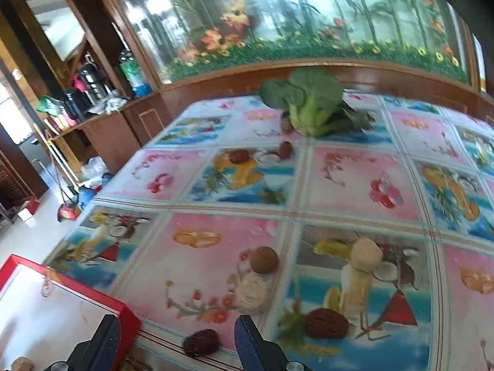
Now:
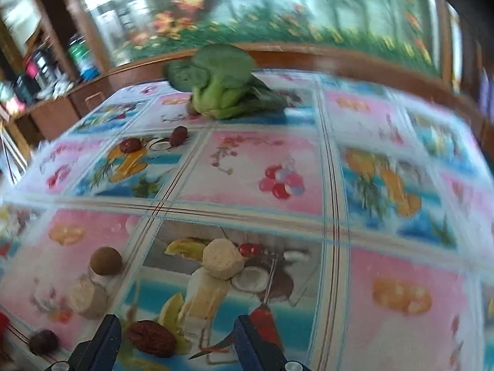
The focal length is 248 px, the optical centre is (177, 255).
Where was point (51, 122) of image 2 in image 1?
[102, 137]
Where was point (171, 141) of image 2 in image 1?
[280, 154]
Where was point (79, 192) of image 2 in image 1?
[196, 198]
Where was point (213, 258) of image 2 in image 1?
[362, 254]
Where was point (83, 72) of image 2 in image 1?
[135, 88]
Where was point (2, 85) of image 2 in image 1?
[49, 100]
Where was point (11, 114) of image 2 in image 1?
[61, 128]
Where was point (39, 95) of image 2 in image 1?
[90, 110]
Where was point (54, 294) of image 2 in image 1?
[199, 295]
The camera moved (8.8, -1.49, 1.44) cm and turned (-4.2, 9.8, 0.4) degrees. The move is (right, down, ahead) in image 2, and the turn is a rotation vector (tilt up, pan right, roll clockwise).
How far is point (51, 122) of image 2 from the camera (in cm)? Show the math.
In image 1: (102, 137)
Lens distortion: too large to triangulate
Depth by eye ~ 125.9 cm
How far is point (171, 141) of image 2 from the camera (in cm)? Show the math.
In image 1: (280, 154)
Lens distortion: too large to triangulate
Depth by eye ~ 26.9 cm
